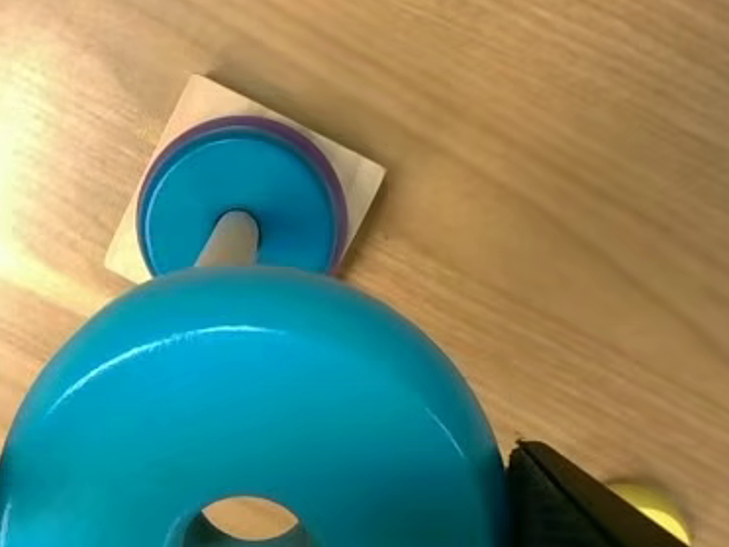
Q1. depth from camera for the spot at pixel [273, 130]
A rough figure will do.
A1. 26 centimeters.

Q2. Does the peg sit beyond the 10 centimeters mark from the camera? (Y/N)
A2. Y.

